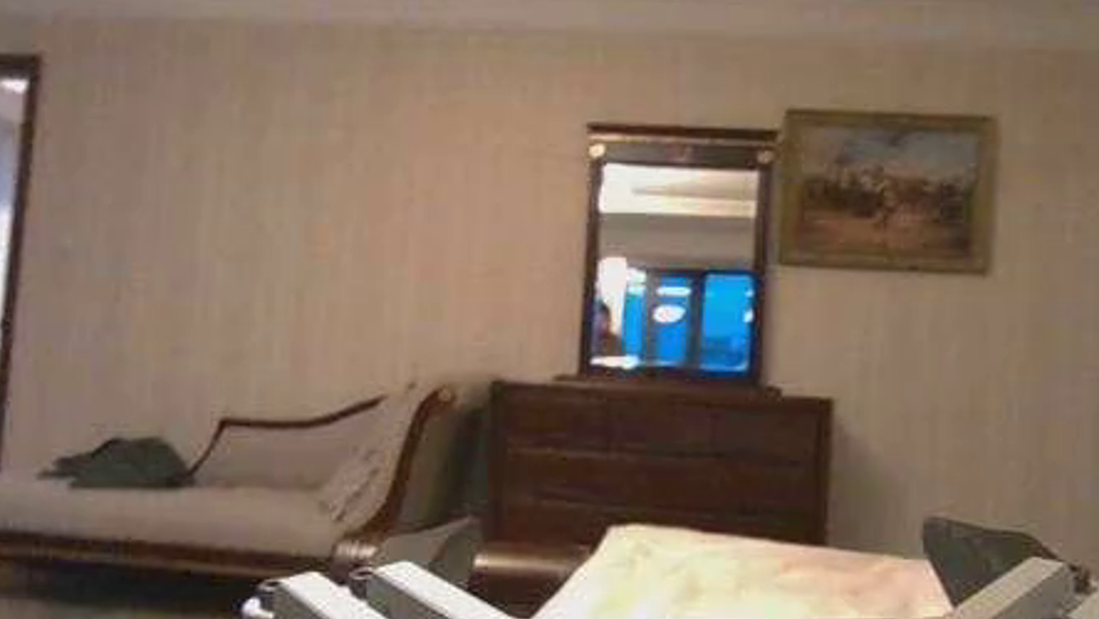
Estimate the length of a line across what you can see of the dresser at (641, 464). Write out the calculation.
Real size ≈ 106.7 cm
Edge pixels: (491, 464), (827, 464)
Size in the image = 827 − 491 = 336 px
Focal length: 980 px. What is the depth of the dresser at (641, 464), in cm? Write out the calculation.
Depth = focal length × real size / size in the image = 980 × 106.7 / 336 = 311.2 cm
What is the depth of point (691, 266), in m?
3.569
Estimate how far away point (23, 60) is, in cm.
374.8
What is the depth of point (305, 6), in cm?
372.8
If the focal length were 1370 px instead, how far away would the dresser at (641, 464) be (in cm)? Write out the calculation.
Depth = focal length × real size / size in the image = 1370 × 106.7 / 336 = 435.1 cm
